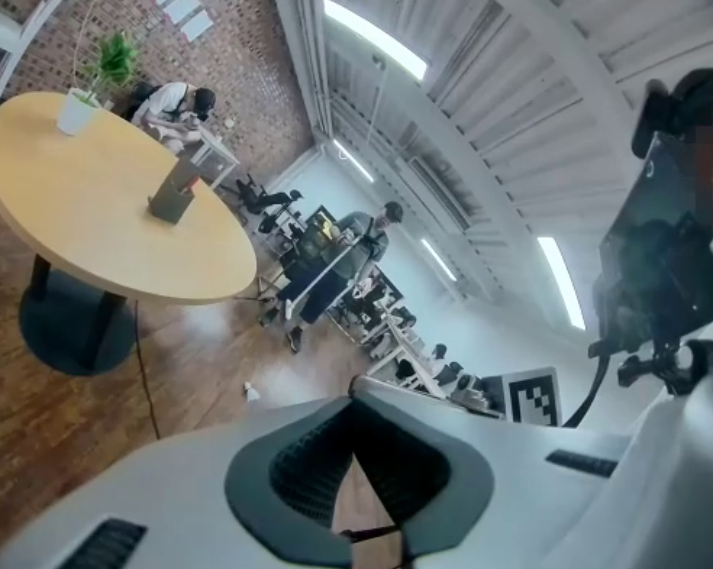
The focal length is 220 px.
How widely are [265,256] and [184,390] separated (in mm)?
2787

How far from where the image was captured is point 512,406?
139 millimetres

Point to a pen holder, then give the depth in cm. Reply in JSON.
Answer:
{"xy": [174, 190], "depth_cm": 43.7}

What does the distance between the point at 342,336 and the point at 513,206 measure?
3130mm

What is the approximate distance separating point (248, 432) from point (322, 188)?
16.590 ft

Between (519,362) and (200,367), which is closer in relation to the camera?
(200,367)

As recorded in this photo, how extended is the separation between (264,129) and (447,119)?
3.060 meters

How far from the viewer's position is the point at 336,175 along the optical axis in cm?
452.4

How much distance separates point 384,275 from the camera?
15.079ft

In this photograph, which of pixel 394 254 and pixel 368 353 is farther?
pixel 394 254

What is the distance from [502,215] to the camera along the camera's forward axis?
2.356m

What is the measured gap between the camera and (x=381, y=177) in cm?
437.9

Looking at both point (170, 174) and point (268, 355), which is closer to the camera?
point (170, 174)

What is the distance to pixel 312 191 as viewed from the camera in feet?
15.086

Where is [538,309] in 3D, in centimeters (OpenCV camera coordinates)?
(323.3, 42.6, 324.8)

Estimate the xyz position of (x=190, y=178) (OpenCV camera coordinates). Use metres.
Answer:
(-0.457, -0.296, 0.484)

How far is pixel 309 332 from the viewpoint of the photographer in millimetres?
2635

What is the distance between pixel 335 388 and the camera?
2.087 meters
